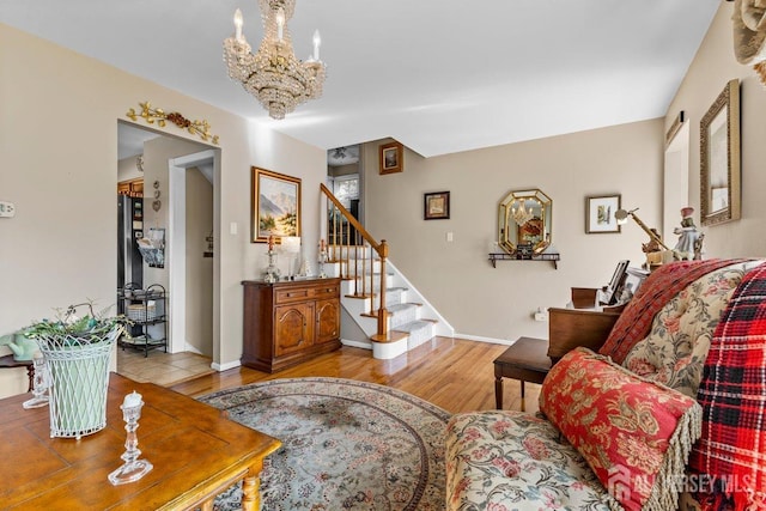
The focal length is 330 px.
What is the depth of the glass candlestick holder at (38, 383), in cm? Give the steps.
Endpoints: (40, 351), (27, 409)
Real span ≈ 21.0 cm
Apparent span = √((40 - 27)² + (409 - 351)²) = 59 px
Depth = focal length × real span / apparent span = 330 × 21.0 / 59 = 117.5 cm
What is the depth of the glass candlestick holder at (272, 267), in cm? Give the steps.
Endpoints: (273, 251), (269, 283)
Real span ≈ 33.4 cm
Apparent span = √((273 - 269)² + (283 - 251)²) = 32 px
Depth = focal length × real span / apparent span = 330 × 33.4 / 32 = 344.4 cm
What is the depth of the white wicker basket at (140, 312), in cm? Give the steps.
Endpoints: (127, 314), (156, 310)
Real span ≈ 33.2 cm
Apparent span = √((156 - 127)² + (314 - 310)²) = 29 px
Depth = focal length × real span / apparent span = 330 × 33.2 / 29 = 377.8 cm
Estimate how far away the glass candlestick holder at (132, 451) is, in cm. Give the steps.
Endpoints: (135, 390), (118, 485)
Real span ≈ 24.7 cm
Apparent span = √((135 - 118)² + (485 - 390)²) = 97 px
Depth = focal length × real span / apparent span = 330 × 24.7 / 97 = 84.0 cm
